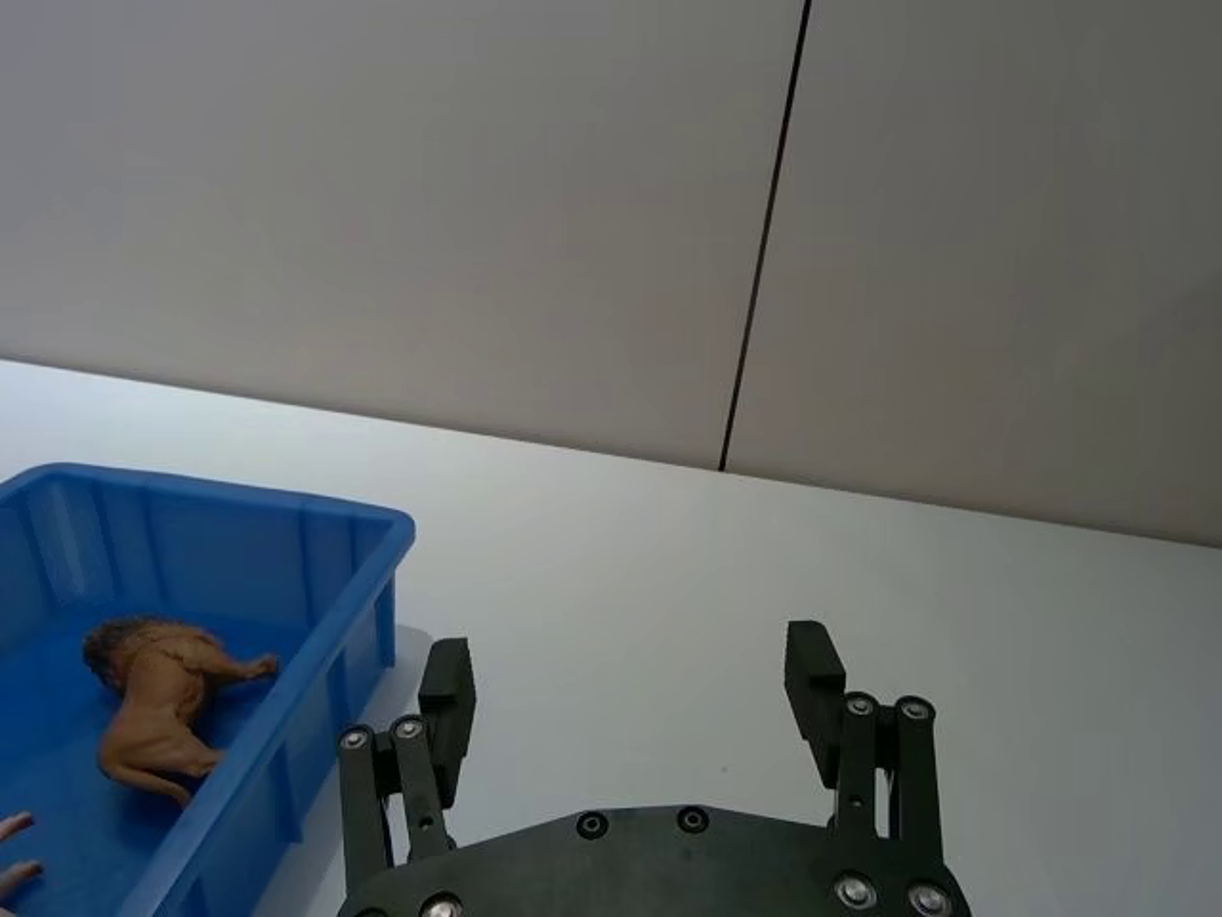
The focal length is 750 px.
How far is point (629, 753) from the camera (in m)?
0.329
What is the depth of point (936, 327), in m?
0.520
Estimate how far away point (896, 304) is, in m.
0.517
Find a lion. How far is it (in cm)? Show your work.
Position in the image: (163, 698)
Edge pixels: (129, 785), (192, 627)
Apparent size = sqrt((192 - 129)^2 + (785 - 627)^2) = 170 px
Real size: about 6.6 cm
Depth = focal length * real size / apparent size = 750 * 6.6 / 170 = 29.1 cm
